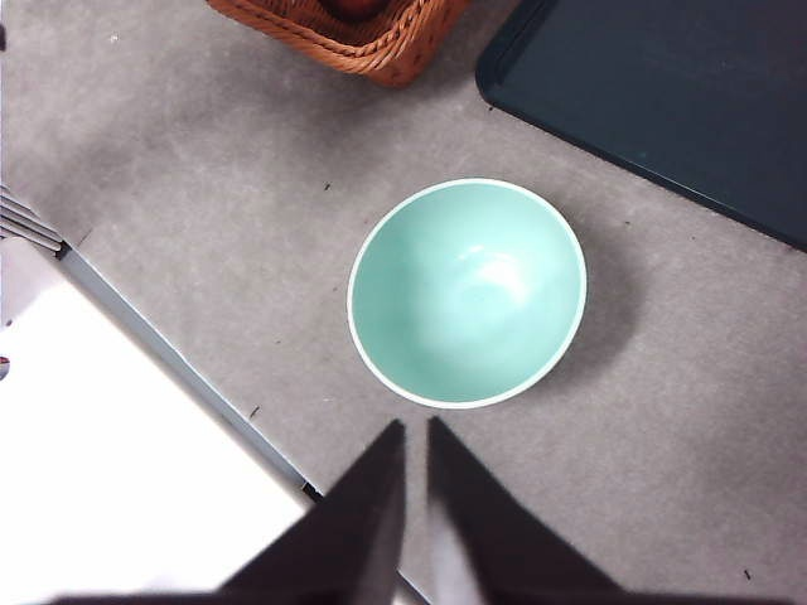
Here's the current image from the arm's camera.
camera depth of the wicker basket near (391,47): 33.4 centimeters
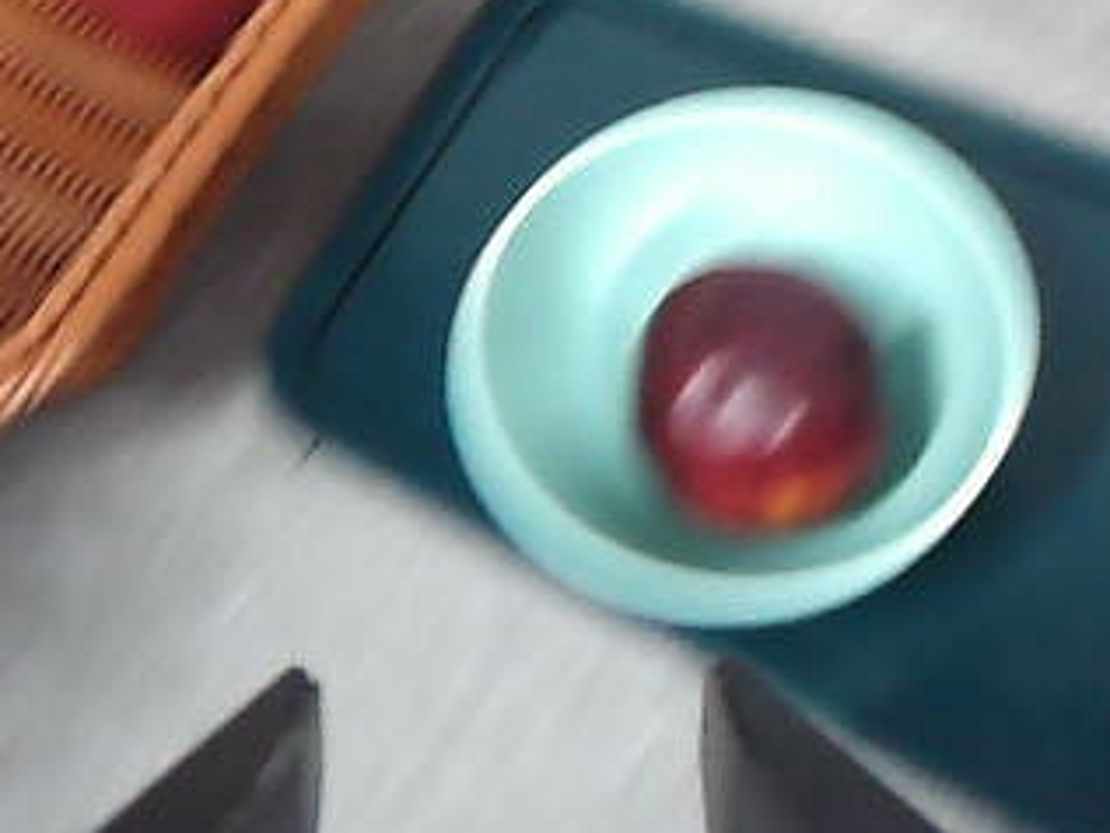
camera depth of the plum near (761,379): 32.9 centimeters
